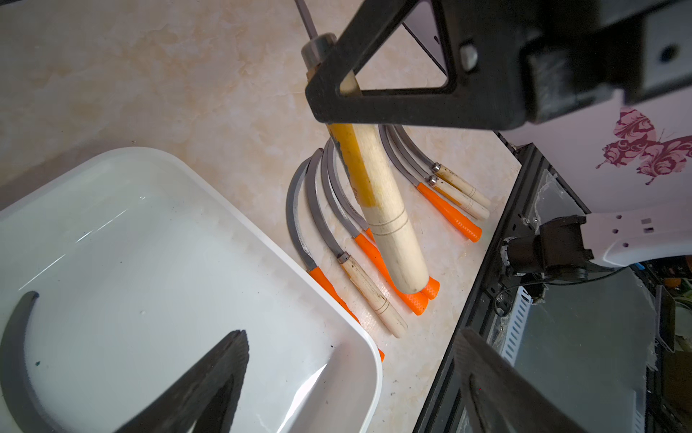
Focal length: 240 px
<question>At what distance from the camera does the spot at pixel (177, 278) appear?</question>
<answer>about 26.9 cm</answer>
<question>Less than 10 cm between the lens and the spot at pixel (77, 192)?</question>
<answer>no</answer>
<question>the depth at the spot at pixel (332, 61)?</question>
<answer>about 9.8 cm</answer>
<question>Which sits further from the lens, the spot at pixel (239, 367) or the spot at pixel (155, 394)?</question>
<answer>the spot at pixel (155, 394)</answer>
